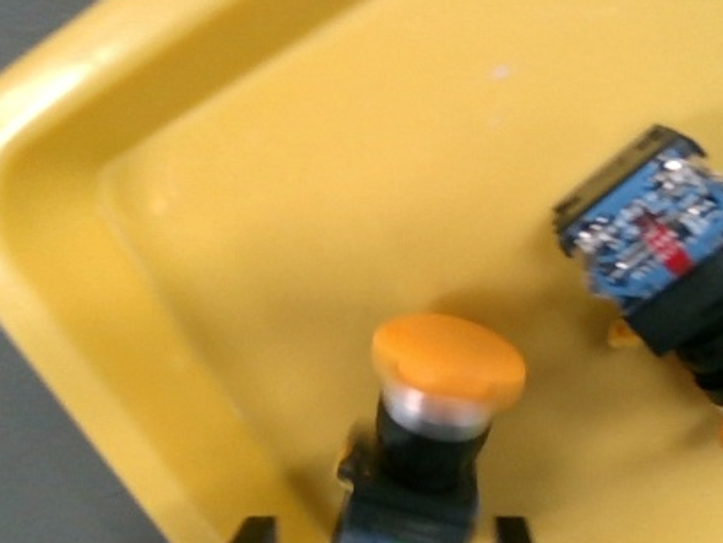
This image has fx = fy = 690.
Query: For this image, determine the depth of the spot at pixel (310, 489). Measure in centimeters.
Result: 21.5 cm.
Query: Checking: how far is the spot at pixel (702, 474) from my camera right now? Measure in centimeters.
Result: 18.9 cm.
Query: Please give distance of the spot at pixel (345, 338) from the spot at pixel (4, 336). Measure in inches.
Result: 4.4 in.
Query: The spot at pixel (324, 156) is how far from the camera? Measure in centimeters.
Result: 18.3 cm.
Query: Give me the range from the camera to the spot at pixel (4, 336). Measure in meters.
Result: 0.224 m.
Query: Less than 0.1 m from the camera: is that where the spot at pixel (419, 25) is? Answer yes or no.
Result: No.
